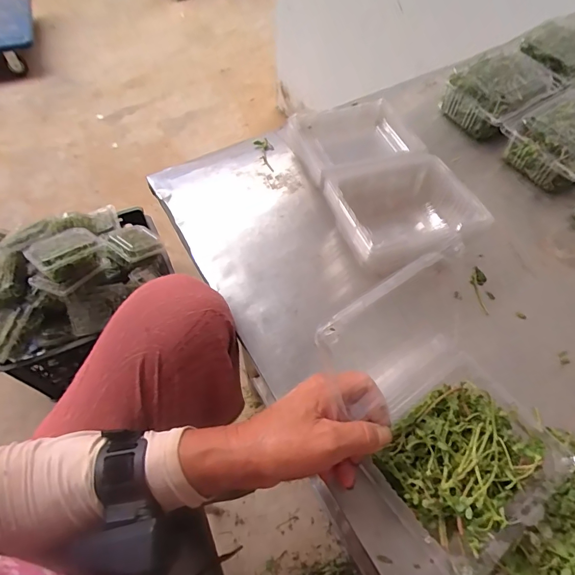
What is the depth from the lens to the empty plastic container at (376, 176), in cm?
44.1
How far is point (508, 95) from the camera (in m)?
0.501
